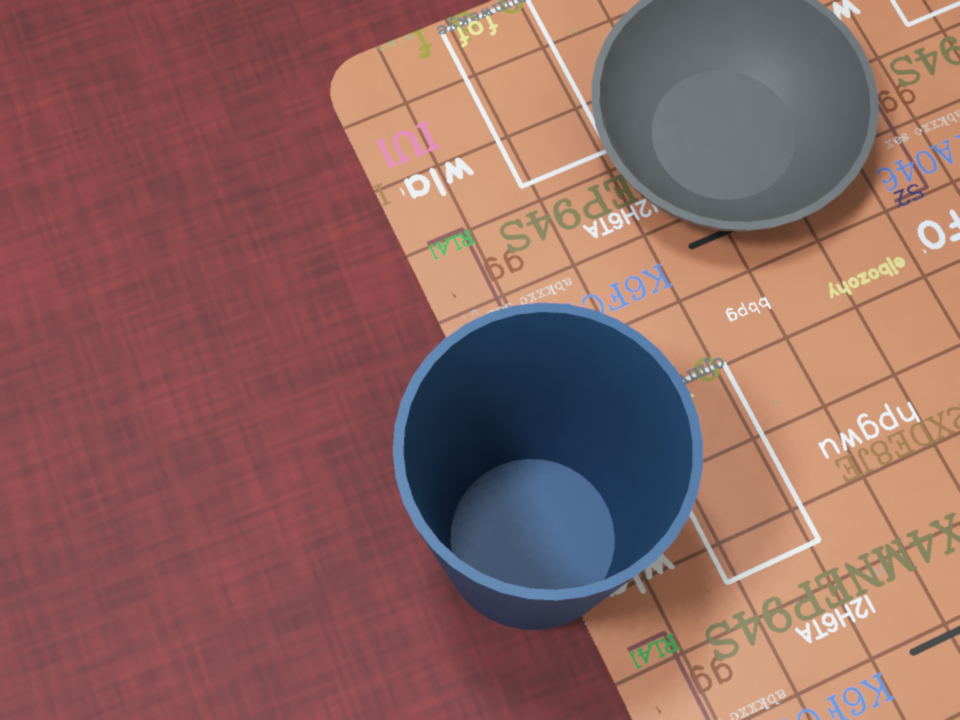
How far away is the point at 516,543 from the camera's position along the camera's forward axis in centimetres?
61.5

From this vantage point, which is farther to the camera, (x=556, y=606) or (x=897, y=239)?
(x=897, y=239)

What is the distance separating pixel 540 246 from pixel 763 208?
0.082 meters

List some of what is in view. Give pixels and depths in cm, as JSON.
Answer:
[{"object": "bowl", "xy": [735, 108], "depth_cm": 67.2}]

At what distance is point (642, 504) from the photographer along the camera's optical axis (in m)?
0.575

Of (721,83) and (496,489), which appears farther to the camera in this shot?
(721,83)

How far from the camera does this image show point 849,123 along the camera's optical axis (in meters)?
0.651

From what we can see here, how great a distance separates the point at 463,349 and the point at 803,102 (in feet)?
0.685

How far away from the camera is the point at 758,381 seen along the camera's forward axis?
2.099 ft

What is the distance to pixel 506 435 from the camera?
603 mm

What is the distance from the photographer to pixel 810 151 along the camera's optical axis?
66.2 centimetres

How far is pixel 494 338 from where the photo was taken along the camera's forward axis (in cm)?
53.7

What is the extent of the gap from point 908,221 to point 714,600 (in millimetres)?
162

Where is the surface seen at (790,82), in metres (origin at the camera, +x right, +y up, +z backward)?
(0.117, 0.104, -0.672)

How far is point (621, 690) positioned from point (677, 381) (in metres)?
0.133

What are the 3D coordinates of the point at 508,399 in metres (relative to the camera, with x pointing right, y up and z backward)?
(0.009, -0.013, -0.578)

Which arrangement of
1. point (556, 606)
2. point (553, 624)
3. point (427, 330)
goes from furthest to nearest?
point (427, 330) > point (553, 624) > point (556, 606)

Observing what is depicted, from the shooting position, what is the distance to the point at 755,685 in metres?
0.603
